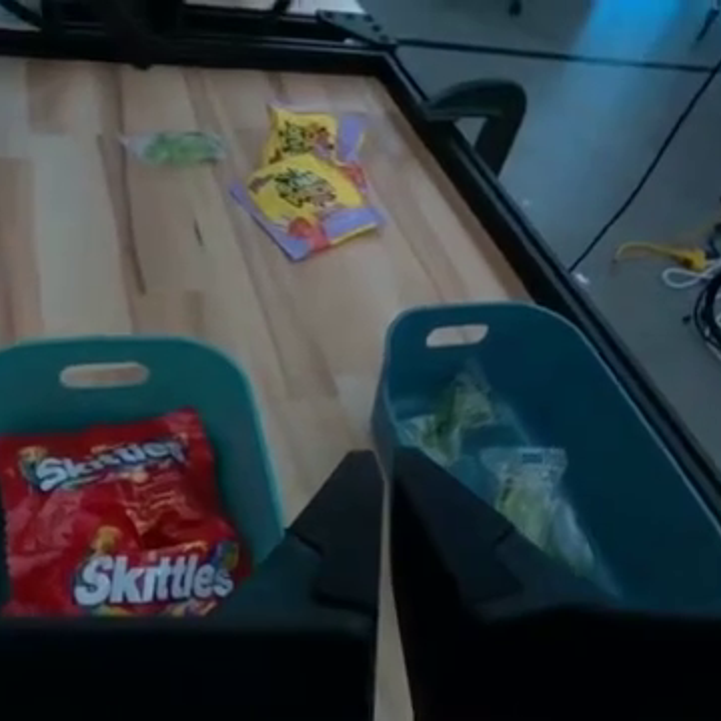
From the camera's perspective, is 'to the left of the yellow candy packet seen at (301, 197)' a wrong description of where the red pack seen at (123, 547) is? Return JSON. -> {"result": "no"}
If the image were rotated 90 degrees clockwise, would the red pack be above or below the yellow candy packet seen at (301, 197)? Return JSON. -> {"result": "above"}
Were the two exactly the same model, which would appear tinier in this gripper's view, the yellow candy packet seen at (301, 197) or the red pack? Return JSON. -> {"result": "the yellow candy packet"}
